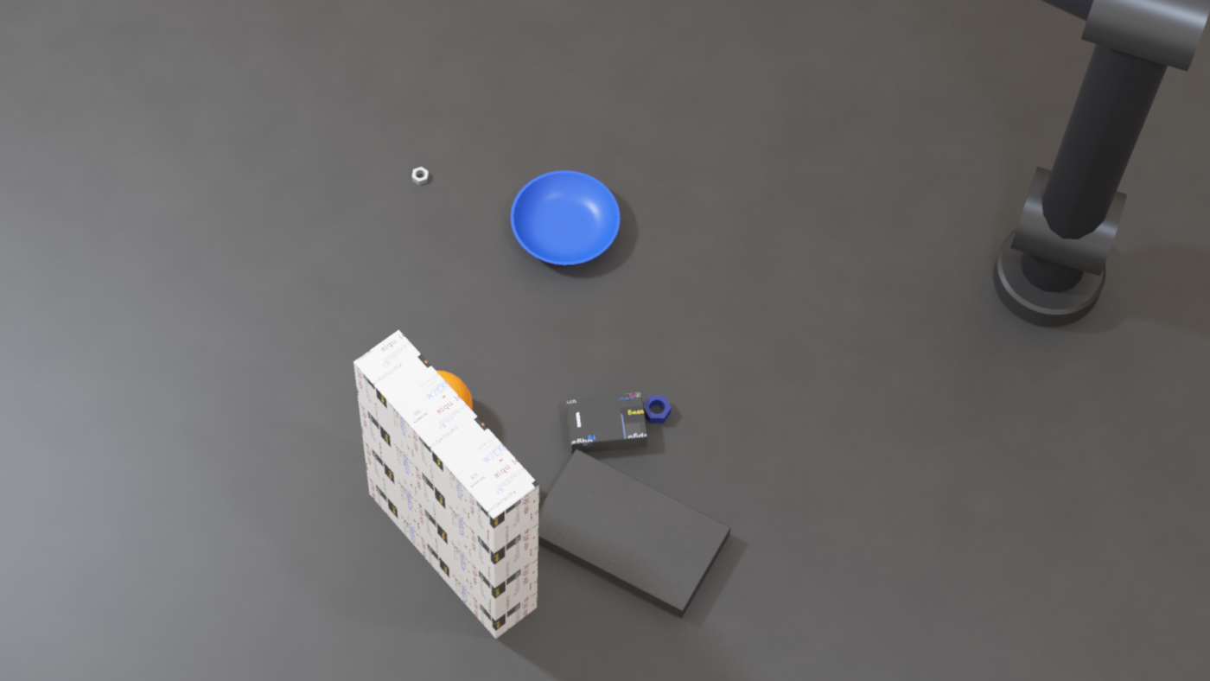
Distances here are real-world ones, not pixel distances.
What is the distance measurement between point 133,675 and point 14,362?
1.242ft

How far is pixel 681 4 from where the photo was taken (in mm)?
2963

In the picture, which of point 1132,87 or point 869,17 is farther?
point 869,17

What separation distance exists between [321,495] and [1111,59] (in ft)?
3.01

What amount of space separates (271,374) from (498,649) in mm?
390

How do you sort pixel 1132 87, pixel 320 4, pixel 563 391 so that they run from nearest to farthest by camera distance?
1. pixel 1132 87
2. pixel 563 391
3. pixel 320 4

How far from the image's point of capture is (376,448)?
253.0 centimetres

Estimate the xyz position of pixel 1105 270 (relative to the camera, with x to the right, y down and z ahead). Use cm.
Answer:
(53.6, -7.4, 277.9)

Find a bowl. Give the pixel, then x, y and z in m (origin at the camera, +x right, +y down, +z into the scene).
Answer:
[565,217], at (-0.043, -0.134, 2.822)

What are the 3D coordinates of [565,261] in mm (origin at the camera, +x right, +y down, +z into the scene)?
(-42, -85, 2782)

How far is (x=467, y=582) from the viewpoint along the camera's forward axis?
255.4cm

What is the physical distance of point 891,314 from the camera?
278.2 centimetres

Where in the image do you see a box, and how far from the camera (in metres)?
[448, 483], 2.387 metres

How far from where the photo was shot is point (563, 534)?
103.44 inches

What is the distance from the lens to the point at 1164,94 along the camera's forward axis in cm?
292.5

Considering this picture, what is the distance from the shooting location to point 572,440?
2675 millimetres

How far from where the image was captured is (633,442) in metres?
2.69

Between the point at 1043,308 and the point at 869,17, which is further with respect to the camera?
the point at 869,17

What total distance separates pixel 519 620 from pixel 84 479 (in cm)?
47.2
